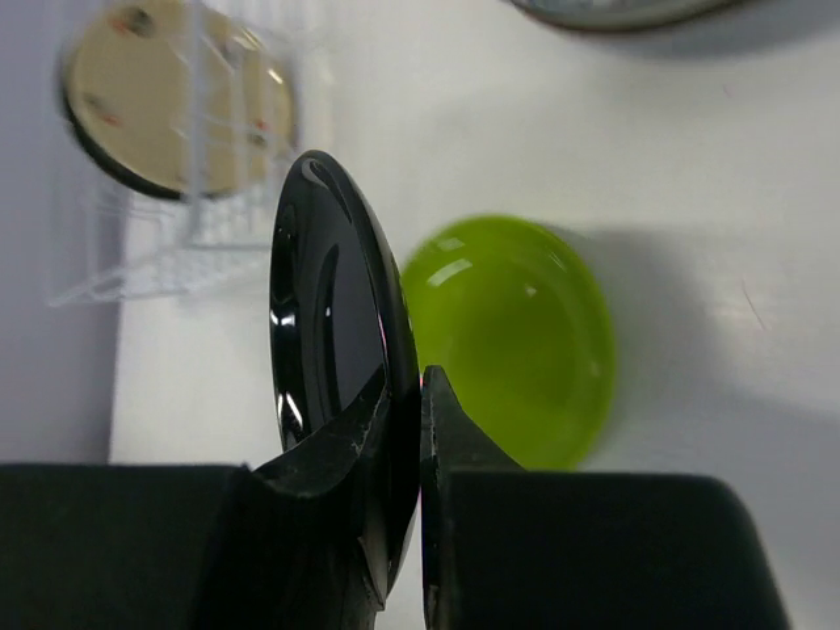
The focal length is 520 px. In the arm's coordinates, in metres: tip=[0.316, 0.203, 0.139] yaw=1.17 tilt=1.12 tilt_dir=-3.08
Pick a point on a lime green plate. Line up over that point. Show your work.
Lime green plate: pixel (505, 305)
Going straight down, the gripper lands at: (602, 365)
Gap right in the picture: about -0.052 m
Gap up in the picture: about 0.030 m
Picture right, in the arm's axes = (cos(yaw), sin(yaw)) = (cos(1.17), sin(1.17)) = (0.390, 0.921)
Picture up, in the arm's axes = (-sin(yaw), cos(yaw)) = (-0.921, 0.390)
Move = gap right * picture right + gap up * picture up = -0.052 * (0.390, 0.921) + 0.030 * (-0.921, 0.390) = (-0.048, -0.036) m
Target = tip + move = (0.316, 0.203) + (-0.048, -0.036) = (0.268, 0.167) m
Distance to move = sqrt((-0.048)^2 + (-0.036)^2) = 0.060 m
Lined up already (within 0.02 m)? 0.060 >= 0.02, so no
